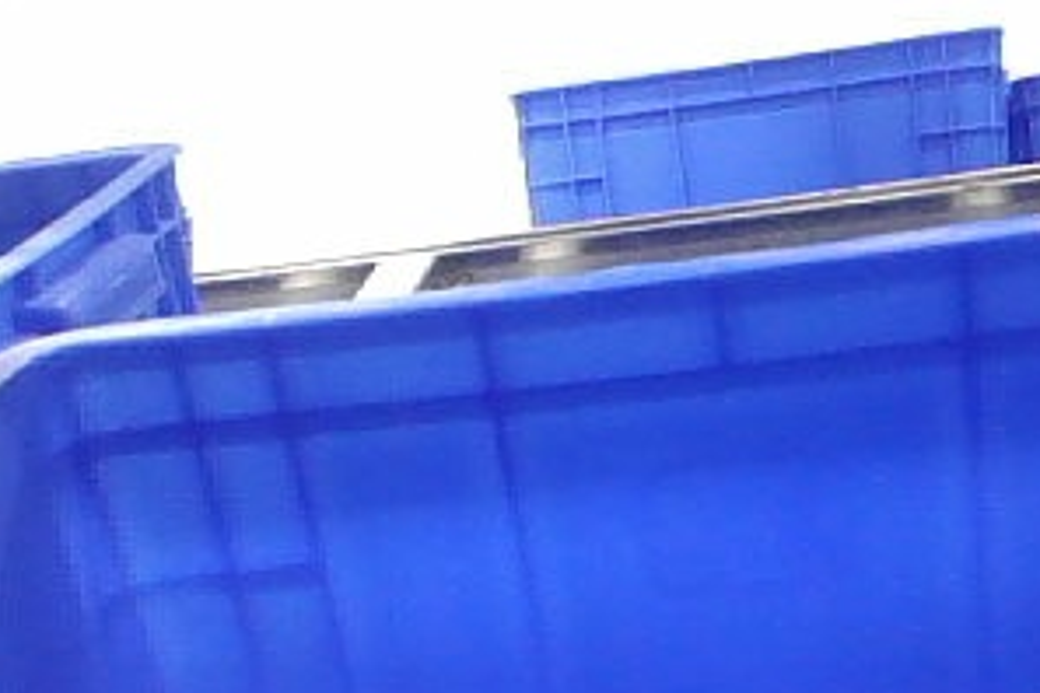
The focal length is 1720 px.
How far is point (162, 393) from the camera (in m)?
0.521
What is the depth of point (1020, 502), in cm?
51.4
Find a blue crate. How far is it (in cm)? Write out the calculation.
Location: (919, 106)
Endpoints: (527, 162), (1002, 96)
Apparent size = √((1002 - 527)² + (162 - 96)²) = 480 px
Physical size ≈ 42.3 cm
Distance from the camera = focal length × physical size / apparent size = 1720 × 42.3 / 480 = 151.6 cm
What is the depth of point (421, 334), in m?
0.506
